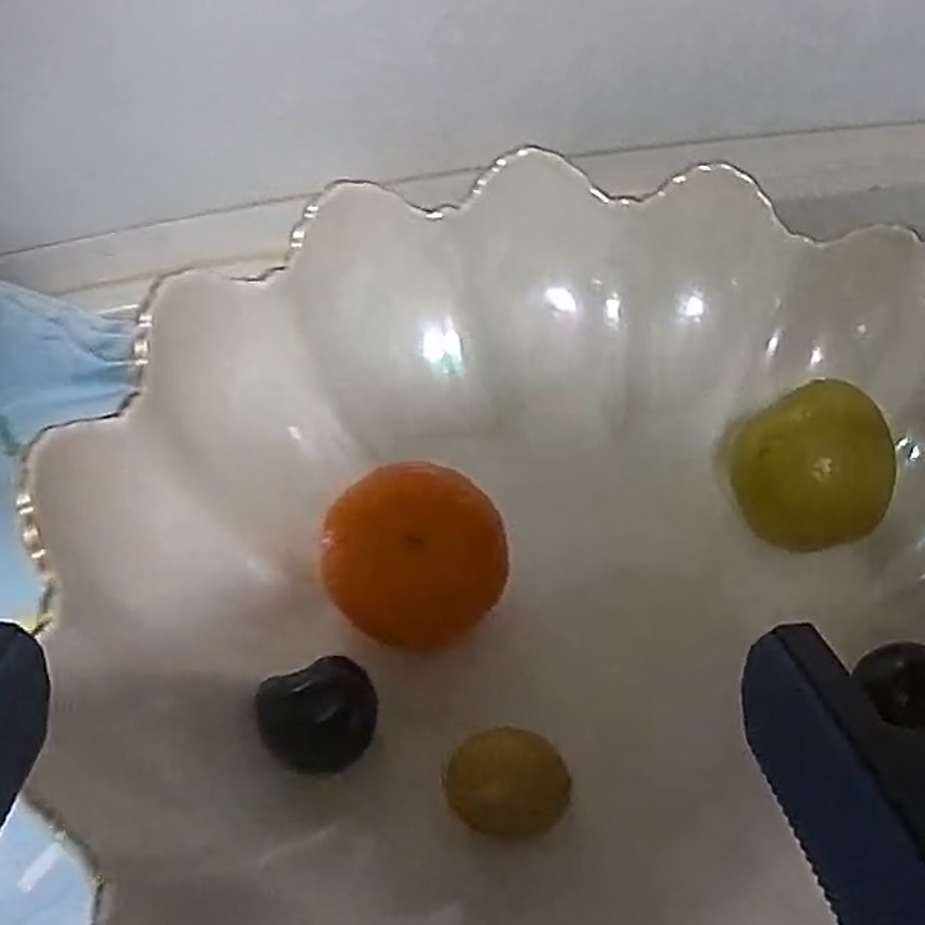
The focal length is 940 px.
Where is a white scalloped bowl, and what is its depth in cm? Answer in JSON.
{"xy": [560, 172], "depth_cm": 29.0}
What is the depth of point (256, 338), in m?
0.26
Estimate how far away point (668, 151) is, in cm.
31.4
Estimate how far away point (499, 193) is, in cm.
28.9
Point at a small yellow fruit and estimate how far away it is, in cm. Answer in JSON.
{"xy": [507, 784], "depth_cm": 18.8}
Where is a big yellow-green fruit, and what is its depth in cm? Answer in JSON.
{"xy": [811, 464], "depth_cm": 22.8}
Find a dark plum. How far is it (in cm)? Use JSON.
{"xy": [317, 712], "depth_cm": 20.2}
